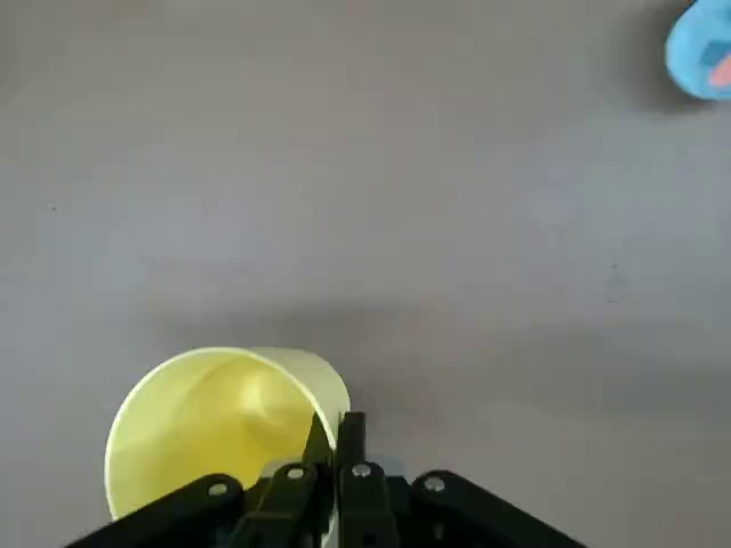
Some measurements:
1. how far apart pixel 383,260 and pixel 676,188
Answer in centimetres. No need to be exact.
Approximately 25 centimetres.
2. Guess how far pixel 509,19 is from the lens. Answer in centimetres. No need to be exact.
It's 37 centimetres away.
3. closest to cam between pixel 455,41 and pixel 147,40?
Pixel 455,41 is closest.
4. Tell me the distance between the camera and pixel 208,281. Answer in centimetres. No need to be exact.
That's 44 centimetres.
